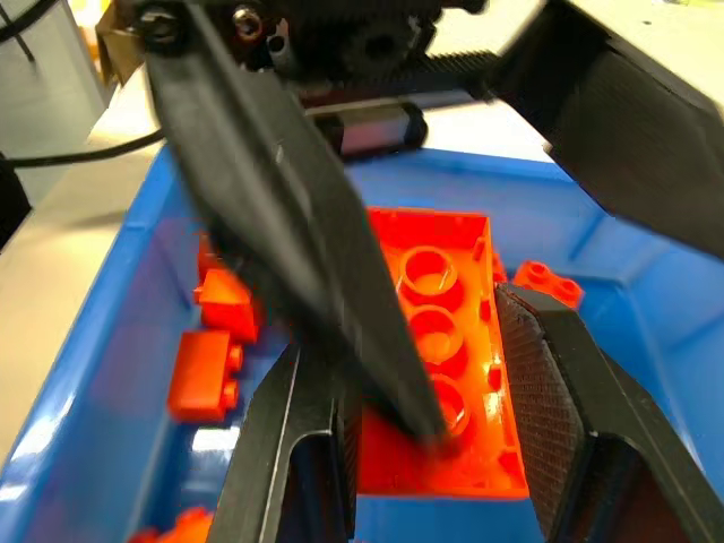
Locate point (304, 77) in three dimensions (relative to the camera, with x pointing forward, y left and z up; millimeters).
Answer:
(92, 11, 40)

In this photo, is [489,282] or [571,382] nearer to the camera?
[571,382]

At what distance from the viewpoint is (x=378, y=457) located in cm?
8.2

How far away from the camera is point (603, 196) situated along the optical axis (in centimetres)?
9.1

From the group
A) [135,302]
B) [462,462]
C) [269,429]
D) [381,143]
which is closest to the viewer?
[269,429]

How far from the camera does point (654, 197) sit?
0.081 meters

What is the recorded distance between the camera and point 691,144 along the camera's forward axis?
0.073m

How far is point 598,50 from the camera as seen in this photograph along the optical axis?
8.6cm

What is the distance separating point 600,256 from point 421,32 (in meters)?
0.176

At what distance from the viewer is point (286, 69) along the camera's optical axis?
9.0 cm

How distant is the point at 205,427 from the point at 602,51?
6.65 inches

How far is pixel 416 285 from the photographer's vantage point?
0.354 ft

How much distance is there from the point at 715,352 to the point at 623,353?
38 mm

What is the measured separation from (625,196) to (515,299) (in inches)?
1.16

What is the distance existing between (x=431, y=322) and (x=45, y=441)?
96 millimetres

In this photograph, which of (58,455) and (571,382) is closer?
(571,382)

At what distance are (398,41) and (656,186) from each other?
5.8 cm

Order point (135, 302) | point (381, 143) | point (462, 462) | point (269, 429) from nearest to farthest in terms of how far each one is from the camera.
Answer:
point (269, 429) < point (462, 462) < point (381, 143) < point (135, 302)

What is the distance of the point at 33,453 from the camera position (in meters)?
0.103

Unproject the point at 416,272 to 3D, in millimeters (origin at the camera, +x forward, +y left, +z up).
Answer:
(108, -15, 0)

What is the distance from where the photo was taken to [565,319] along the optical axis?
76 millimetres

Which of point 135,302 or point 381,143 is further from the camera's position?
point 135,302

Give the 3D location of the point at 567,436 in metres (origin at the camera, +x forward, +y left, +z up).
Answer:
(0.061, -0.029, -0.023)
